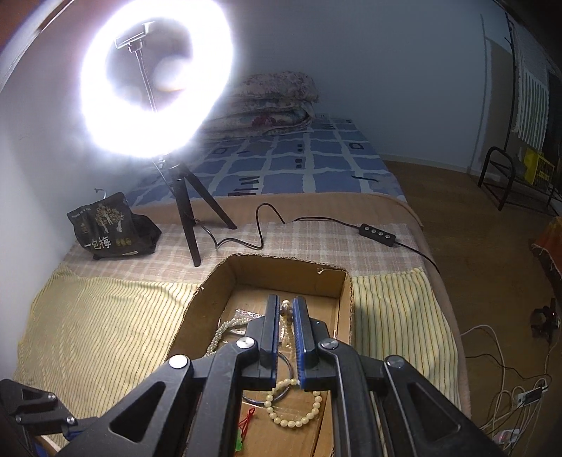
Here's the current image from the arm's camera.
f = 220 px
> Point to the black snack bag.
<112, 229>
> What's the z-distance of the point at <150, 204> from the camera? No need to be exact.
23 inches.
